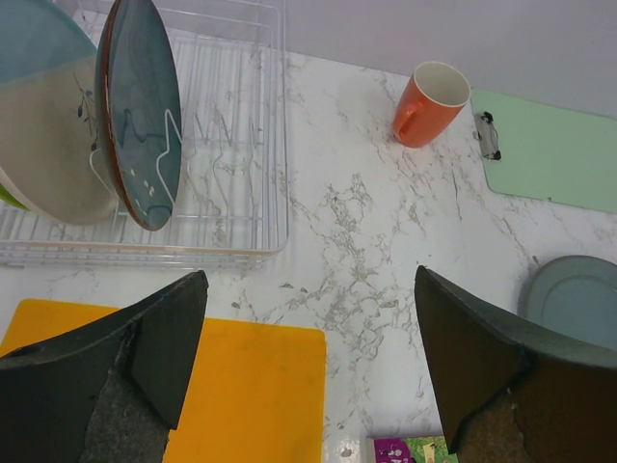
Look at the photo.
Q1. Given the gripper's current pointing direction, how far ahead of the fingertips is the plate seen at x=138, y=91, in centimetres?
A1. The forward distance from the fingertips along the tool axis to the plate seen at x=138, y=91 is 21.6 cm.

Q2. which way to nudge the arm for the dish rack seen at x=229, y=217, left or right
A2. The lateral correction needed for the dish rack seen at x=229, y=217 is to the left.

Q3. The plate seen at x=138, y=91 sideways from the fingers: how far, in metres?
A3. Centering the tool tip on the plate seen at x=138, y=91 calls for a sideways translation of 0.148 m to the left.

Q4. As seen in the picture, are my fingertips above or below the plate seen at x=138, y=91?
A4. The fingertips appear below the plate seen at x=138, y=91 in the picture.

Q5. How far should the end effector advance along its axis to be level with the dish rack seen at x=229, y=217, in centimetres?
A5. The forward offset of the dish rack seen at x=229, y=217 from the gripper's fingertips along the gripper's axis is 22.4 cm.

